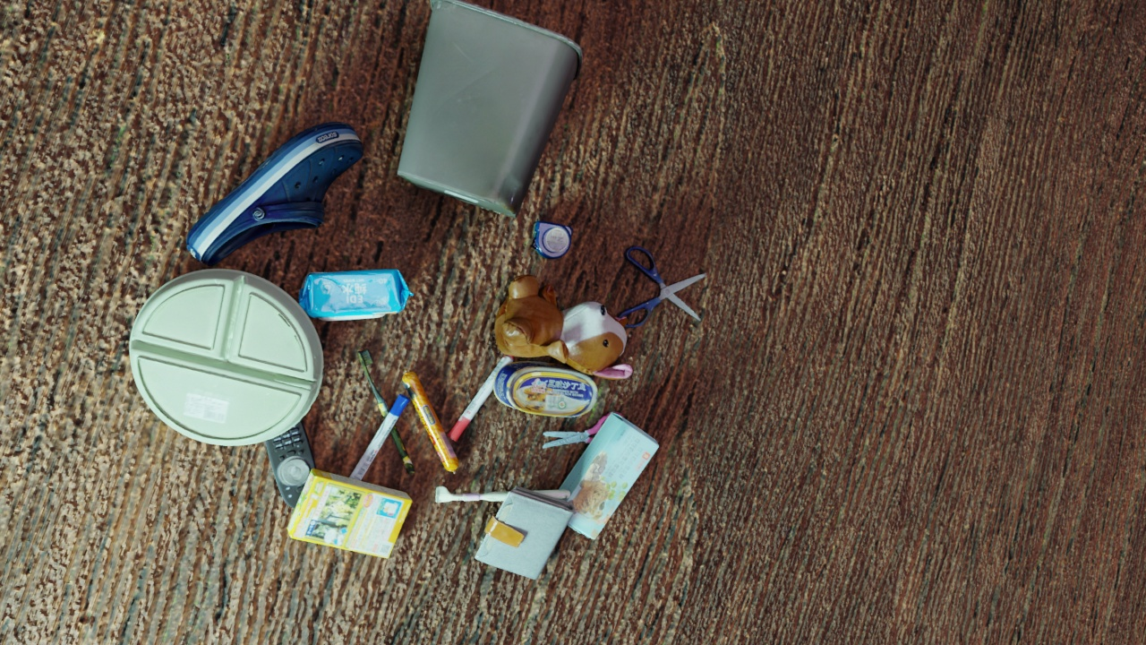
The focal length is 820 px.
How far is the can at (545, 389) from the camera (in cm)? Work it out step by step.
Edges: (495, 379), (596, 399)
Physical span across the line of sight ≈ 14.8 cm
Apparent span = √((596 - 495)² + (399 - 379)²) = 103 px
Distance from the camera = focal length × physical span / apparent span = 820 × 14.8 / 103 = 117.8 cm
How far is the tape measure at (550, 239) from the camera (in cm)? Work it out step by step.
Edges: (533, 239), (571, 239)
Physical span across the line of sight ≈ 5.5 cm
Apparent span = 571 - 533 = 38 px
Distance from the camera = focal length × physical span / apparent span = 820 × 5.5 / 38 = 118.7 cm
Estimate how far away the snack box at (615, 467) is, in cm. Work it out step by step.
Edges: (638, 427), (569, 527)
Physical span across the line of sight ≈ 17.9 cm
Apparent span = √((638 - 569)² + (527 - 427)²) = 121 px
Distance from the camera = focal length × physical span / apparent span = 820 × 17.9 / 121 = 121.3 cm
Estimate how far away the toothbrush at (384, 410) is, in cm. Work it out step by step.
Edges: (361, 350), (410, 475)
Physical span across the line of sight ≈ 18.3 cm
Apparent span = √((410 - 361)² + (475 - 350)²) = 134 px
Distance from the camera = focal length × physical span / apparent span = 820 × 18.3 / 134 = 112.0 cm
